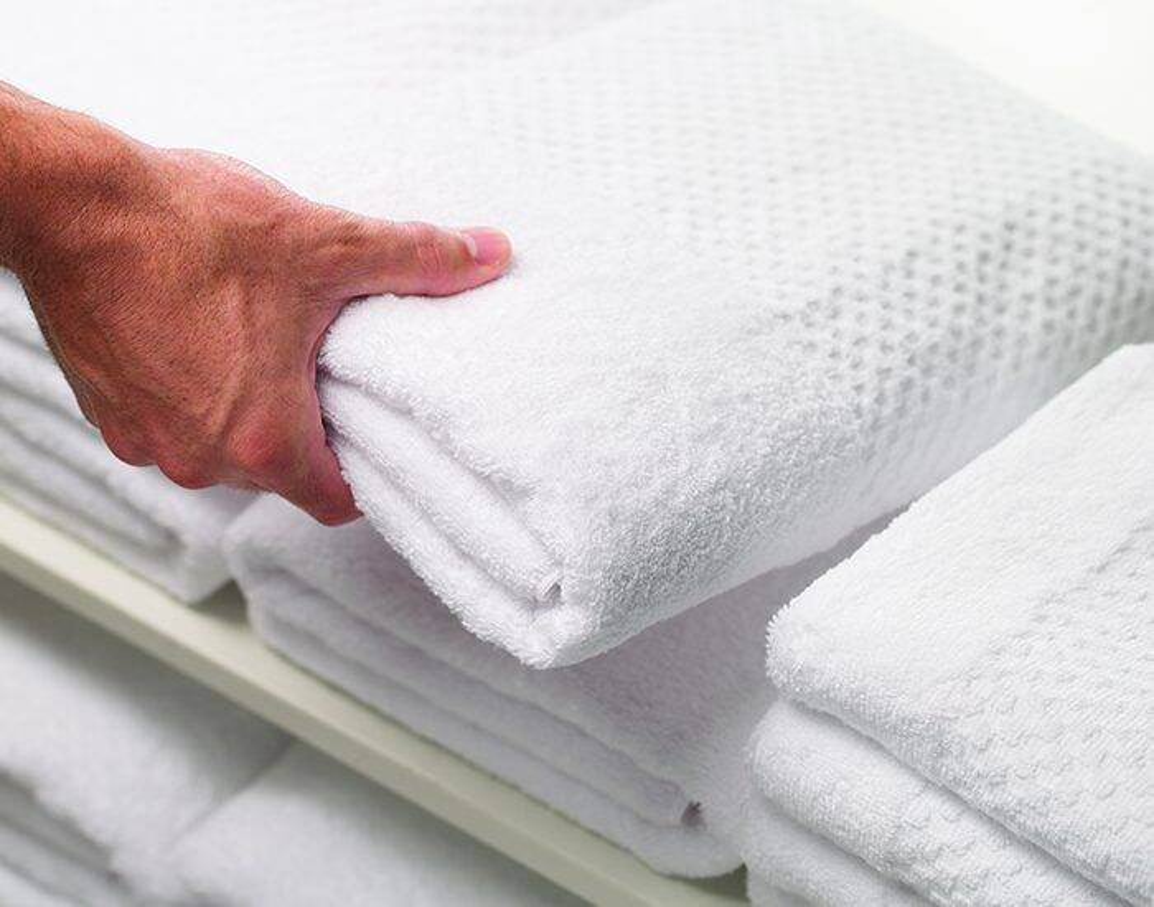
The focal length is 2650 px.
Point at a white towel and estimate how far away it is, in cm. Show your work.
Position in the image: (525, 718)
Edges: (238, 579), (742, 762)
Apparent size = √((742 - 238)² + (762 - 579)²) = 536 px
Physical size ≈ 20.0 cm
Distance = focal length · physical size / apparent size = 2650 · 20.0 / 536 = 98.9 cm
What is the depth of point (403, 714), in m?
1.04
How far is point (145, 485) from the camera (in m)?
1.08
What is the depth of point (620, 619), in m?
0.86
